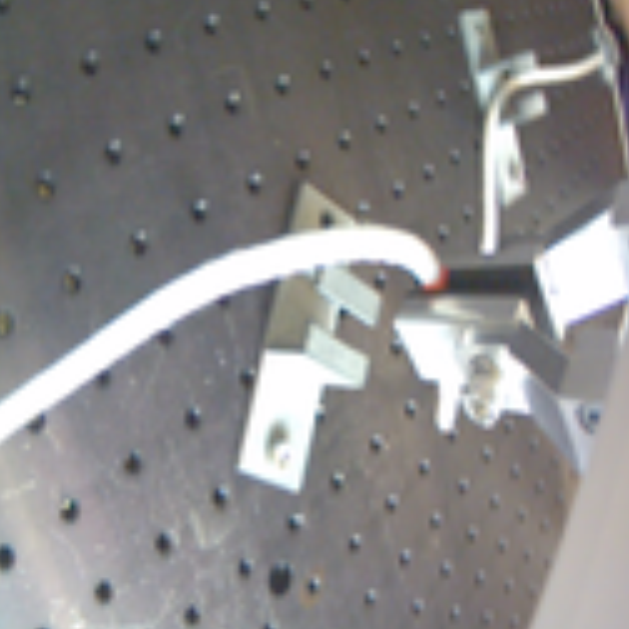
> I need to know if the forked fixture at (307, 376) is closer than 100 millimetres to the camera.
no
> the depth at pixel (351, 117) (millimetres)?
About 231 millimetres.
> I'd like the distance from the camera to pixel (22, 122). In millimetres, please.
It's roughly 147 millimetres from the lens.
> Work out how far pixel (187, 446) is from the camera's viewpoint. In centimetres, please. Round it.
Pixel (187, 446) sits about 18 centimetres away.
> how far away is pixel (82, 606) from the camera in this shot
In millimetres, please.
The depth is 155 millimetres.
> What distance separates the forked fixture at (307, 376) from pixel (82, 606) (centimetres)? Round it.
About 11 centimetres.
